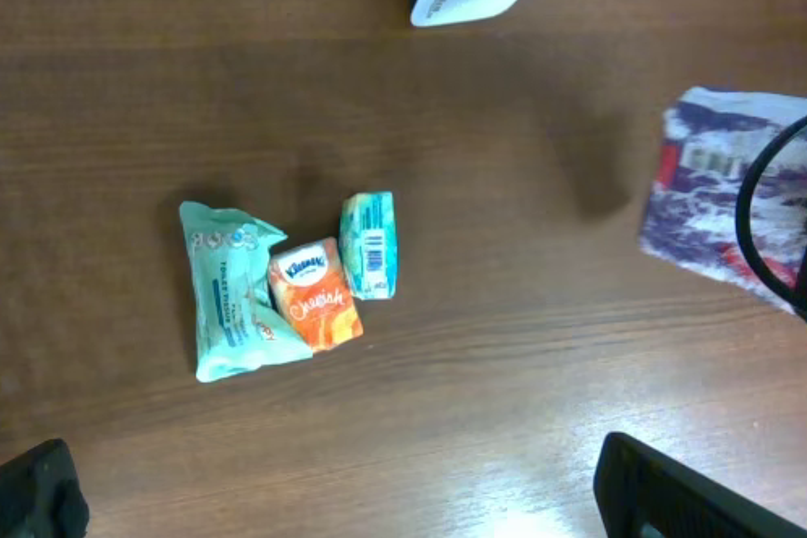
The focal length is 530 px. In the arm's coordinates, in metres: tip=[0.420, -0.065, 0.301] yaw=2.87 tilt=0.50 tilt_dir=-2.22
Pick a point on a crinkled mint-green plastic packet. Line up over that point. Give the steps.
Crinkled mint-green plastic packet: pixel (247, 337)
Where the gripper would land: (260, 330)
Offset right in the picture: about -0.008 m
Offset up in the picture: about -0.004 m
Picture right, in the arm's axes = (cos(yaw), sin(yaw)) = (cos(2.87), sin(2.87)) = (-0.963, 0.268)
Picture up, in the arm's axes = (-sin(yaw), cos(yaw)) = (-0.268, -0.963)
Move = offset right * picture right + offset up * picture up = -0.008 * (-0.963, 0.268) + (-0.004) * (-0.268, -0.963) = (0.009, 0.002) m
Goal = tip + move = (0.420, -0.065) + (0.009, 0.002) = (0.429, -0.063) m
Distance to move = sqrt(0.009^2 + 0.002^2) = 0.009 m
Lined up before the move (within 0.02 m)? 0.009 < 0.02, so yes
